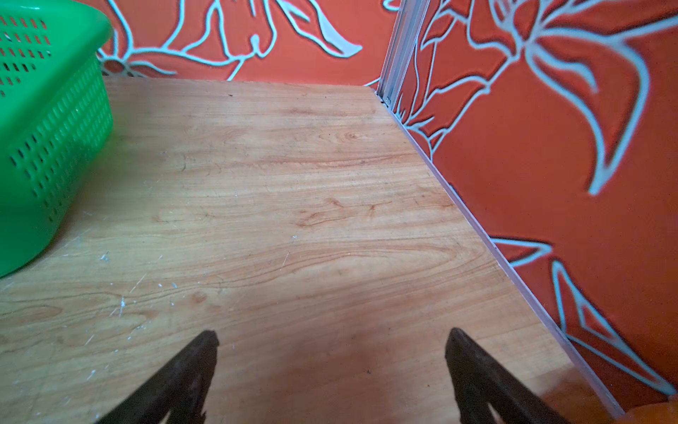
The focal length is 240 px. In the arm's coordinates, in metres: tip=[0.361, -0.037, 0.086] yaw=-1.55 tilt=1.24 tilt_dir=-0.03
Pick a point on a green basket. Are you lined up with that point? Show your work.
Green basket: pixel (55, 108)
Spot straight below the gripper: (316, 382)
Error right in the picture ≈ -0.207 m
Error up in the picture ≈ 0.139 m
Picture right, in the arm's axes = (cos(yaw), sin(yaw)) = (cos(-1.55), sin(-1.55)) = (0.021, -1.000)
Picture up, in the arm's axes = (-sin(yaw), cos(yaw)) = (1.000, 0.021)
Move = error right × picture right + error up × picture up = -0.207 × (0.021, -1.000) + 0.139 × (1.000, 0.021) = (0.135, 0.210) m
Target = tip + move = (0.361, -0.037) + (0.135, 0.210) = (0.496, 0.173) m
Length of the move = √(0.135² + 0.210²) = 0.250 m
Lined up (within 0.02 m)? 0.250 ≥ 0.02, so no
